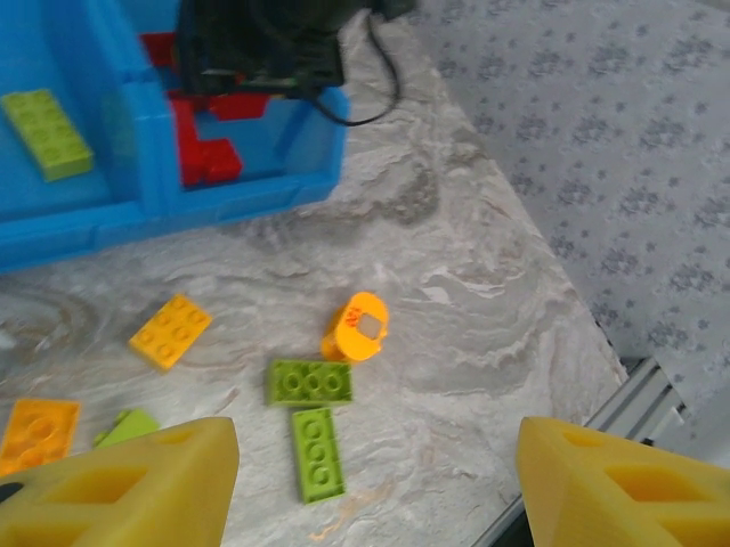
If the arm is centered on the lime green lego located at column 57, row 147 and needs to be centered on the orange rectangular plastic brick located at column 168, row 335, does it move right or left in the camera view?
A: left
B: right
B: right
In the picture, if the orange rectangular plastic brick located at column 168, row 335 slid a little to the right, would the sideways gap between the orange rectangular plastic brick located at column 168, row 335 and the lime green lego located at column 57, row 147 widen?
A: no
B: yes
B: yes
If y increases upward from the bottom of the image, is the y of the lime green lego located at column 57, row 147 minus the y of the orange rectangular plastic brick located at column 168, row 335 positive or negative?
A: positive
B: negative
A: positive
